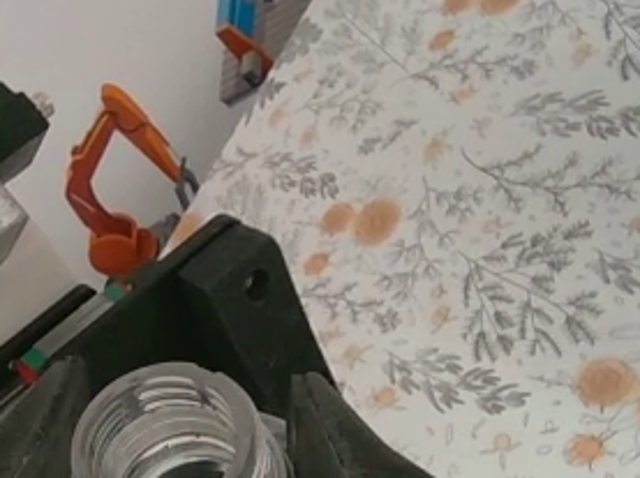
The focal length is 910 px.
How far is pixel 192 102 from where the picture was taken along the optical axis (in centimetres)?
90.4

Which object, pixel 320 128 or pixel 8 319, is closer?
pixel 8 319

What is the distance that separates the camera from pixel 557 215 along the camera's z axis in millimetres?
583

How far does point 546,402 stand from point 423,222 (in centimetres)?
17.2

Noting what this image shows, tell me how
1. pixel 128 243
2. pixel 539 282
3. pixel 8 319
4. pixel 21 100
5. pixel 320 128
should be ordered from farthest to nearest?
1. pixel 128 243
2. pixel 320 128
3. pixel 539 282
4. pixel 8 319
5. pixel 21 100

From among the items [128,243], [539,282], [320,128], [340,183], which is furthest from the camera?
[128,243]

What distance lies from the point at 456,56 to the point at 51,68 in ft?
1.154

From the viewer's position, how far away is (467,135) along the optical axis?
2.186 feet

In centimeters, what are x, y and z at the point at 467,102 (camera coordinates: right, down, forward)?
(10.5, -9.9, 68.3)

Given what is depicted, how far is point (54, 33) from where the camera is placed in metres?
0.793

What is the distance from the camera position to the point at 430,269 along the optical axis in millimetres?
624

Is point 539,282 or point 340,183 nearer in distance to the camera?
point 539,282

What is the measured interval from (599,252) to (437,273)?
10.8 cm

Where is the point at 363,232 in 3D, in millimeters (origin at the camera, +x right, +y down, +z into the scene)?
(31, -5, 682)

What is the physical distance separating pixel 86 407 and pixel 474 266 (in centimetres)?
48.6

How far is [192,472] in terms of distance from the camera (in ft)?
0.410

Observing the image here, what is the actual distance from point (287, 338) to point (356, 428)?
0.094 metres

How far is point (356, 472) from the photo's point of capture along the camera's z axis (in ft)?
0.325

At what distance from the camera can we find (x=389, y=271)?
64.5cm

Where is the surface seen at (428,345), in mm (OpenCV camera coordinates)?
(68, 68, 593)

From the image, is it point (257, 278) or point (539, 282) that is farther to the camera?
point (539, 282)

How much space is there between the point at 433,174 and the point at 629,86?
14.0cm

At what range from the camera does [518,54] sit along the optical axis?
0.678m
